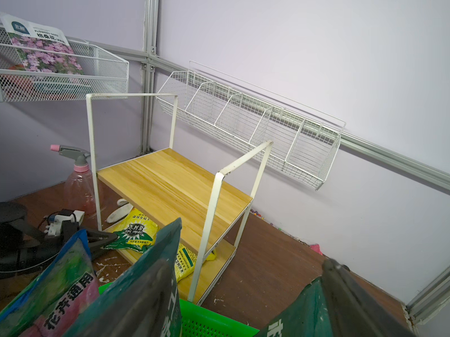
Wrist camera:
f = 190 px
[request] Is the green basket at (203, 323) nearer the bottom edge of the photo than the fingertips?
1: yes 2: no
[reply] 1
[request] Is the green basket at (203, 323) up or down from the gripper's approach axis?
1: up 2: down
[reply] 2
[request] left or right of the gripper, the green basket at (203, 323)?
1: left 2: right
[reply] 1
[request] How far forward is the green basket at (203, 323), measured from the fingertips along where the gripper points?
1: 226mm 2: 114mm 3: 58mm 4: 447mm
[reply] 2
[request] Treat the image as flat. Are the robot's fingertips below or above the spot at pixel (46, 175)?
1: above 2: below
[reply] 2
